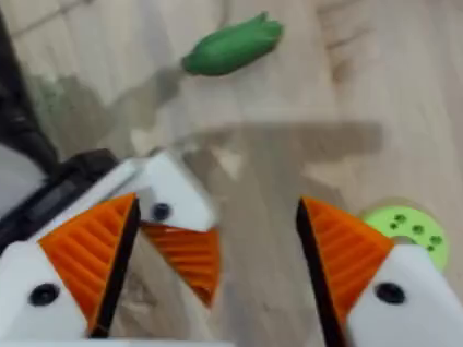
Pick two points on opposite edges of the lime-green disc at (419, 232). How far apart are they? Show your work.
Actual size: about 7.2 cm
Edges: (380, 207), (448, 251)
Size in the image = sqrt((448 - 380)^2 + (251 - 207)^2) = 81 px
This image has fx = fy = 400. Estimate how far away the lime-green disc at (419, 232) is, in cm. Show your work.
Depth = focal length * actual size / size in the image = 400 * 7.2 / 81 = 35.6 cm
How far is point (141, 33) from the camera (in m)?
0.382
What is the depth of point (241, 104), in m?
0.383
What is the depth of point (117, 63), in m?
0.389
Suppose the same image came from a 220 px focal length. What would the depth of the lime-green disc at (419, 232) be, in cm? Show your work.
Depth = focal length * actual size / size in the image = 220 * 7.2 / 81 = 19.6 cm
